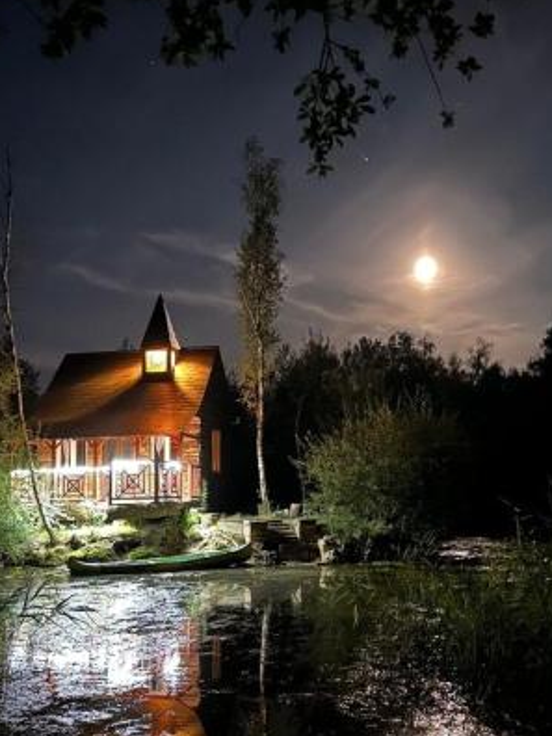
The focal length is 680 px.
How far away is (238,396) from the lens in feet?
118

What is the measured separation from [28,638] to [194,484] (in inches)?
668

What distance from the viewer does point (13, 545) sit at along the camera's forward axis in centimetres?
1753

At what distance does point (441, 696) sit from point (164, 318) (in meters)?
24.8

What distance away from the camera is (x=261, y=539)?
18356 mm

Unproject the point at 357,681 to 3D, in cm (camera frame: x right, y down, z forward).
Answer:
(79, 301, 645)

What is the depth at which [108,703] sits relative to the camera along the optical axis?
5974 millimetres

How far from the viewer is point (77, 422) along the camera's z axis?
26700 millimetres

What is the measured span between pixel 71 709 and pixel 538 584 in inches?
178

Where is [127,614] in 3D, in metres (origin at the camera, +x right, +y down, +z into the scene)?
(-2.32, 3.84, 10.52)

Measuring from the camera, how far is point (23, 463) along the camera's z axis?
68.8 feet

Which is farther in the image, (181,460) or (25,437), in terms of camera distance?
(181,460)

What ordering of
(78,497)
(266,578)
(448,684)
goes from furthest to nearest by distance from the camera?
(78,497) > (266,578) > (448,684)

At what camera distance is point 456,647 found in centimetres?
674

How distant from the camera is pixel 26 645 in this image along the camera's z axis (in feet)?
27.5

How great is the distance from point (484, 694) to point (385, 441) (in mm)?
9656

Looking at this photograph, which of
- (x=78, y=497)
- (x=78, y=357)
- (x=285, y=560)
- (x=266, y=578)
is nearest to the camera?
(x=266, y=578)

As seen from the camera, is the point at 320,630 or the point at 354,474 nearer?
the point at 320,630

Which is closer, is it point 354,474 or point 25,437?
point 354,474

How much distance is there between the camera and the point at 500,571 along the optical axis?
7705 millimetres

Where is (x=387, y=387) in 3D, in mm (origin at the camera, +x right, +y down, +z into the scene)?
(5894, 1049, 36120)

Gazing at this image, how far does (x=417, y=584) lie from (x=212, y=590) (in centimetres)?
555

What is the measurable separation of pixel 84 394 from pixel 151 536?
11069 millimetres
